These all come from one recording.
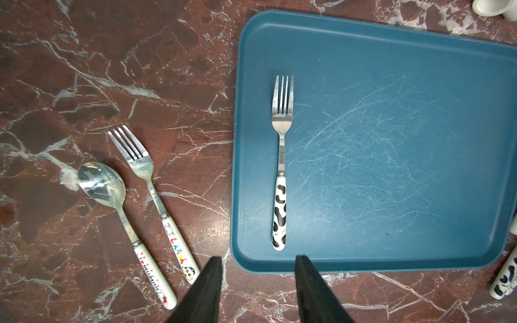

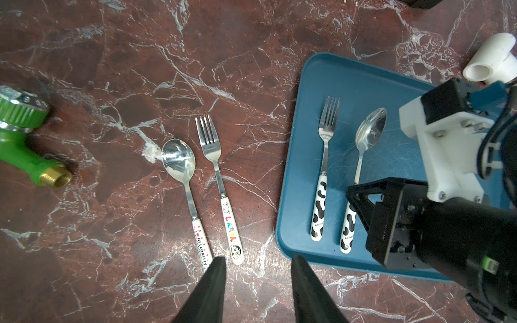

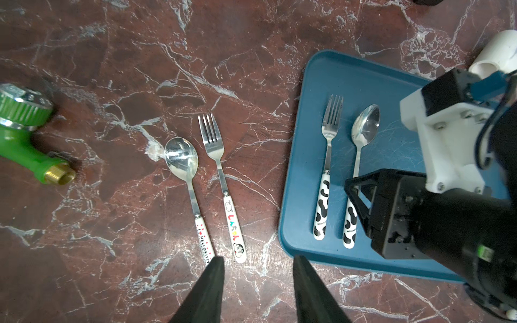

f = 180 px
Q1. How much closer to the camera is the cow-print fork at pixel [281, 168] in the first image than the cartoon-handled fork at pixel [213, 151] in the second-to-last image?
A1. 34 mm

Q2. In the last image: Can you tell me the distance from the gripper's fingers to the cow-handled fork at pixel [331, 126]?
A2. 209 mm

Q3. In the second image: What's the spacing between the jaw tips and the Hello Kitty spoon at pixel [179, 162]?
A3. 157 mm

